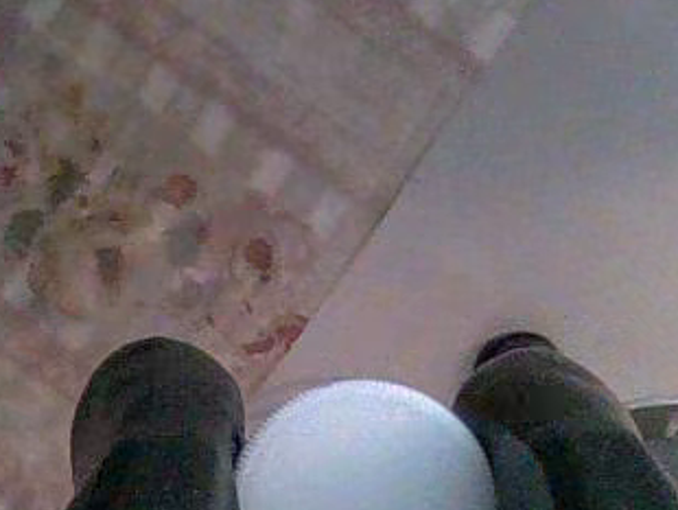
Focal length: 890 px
Operator: Can you tell if the patterned mat at (134, 132) is more than 30 centimetres away from the camera? Yes or no?
Robot: yes
Operator: How much distance separates the camera from the surface at (213, 399)? Tell me briefly.
Robot: Along the camera's viewing axis, the surface at (213, 399) is 9.1 centimetres out.
Operator: Can you tell if the surface at (165, 160) is closer to the camera than the surface at (202, 364)? Yes or no?
Robot: no
Operator: distance from camera to the surface at (609, 206)? Tell me briefly.
Robot: The depth of the surface at (609, 206) is 64.8 centimetres.
